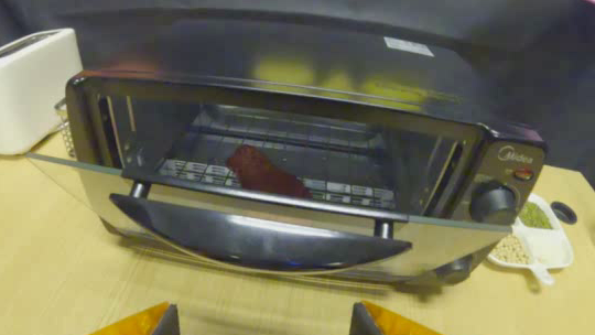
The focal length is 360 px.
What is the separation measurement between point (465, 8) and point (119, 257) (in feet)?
2.123

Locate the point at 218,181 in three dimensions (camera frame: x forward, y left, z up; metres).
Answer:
(0.362, 0.081, -0.016)

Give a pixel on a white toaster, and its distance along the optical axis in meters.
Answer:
(18, 88), 0.359 meters

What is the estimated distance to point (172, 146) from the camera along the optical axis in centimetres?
36.9

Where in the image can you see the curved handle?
(260, 238)

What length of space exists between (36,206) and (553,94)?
2.892 ft

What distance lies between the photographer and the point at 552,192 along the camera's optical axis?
18.49 inches

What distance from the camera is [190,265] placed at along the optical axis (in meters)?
0.317

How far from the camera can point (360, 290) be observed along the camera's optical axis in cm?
31.5

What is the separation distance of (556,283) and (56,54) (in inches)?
30.88

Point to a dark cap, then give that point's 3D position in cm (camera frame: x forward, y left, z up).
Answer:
[562,213], at (42.5, -41.0, -7.7)

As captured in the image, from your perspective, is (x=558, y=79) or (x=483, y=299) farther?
(x=558, y=79)

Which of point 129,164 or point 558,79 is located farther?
point 558,79

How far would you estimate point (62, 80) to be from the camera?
1.495 feet

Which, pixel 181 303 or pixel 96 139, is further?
pixel 181 303

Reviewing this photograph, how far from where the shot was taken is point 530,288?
319 mm

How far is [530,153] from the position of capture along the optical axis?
0.196 meters

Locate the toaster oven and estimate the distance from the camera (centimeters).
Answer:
[491, 154], 20.1 centimeters

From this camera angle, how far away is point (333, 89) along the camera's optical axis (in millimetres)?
211

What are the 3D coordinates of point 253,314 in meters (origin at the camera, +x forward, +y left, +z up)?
(0.280, 0.036, -0.145)

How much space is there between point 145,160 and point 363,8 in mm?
433
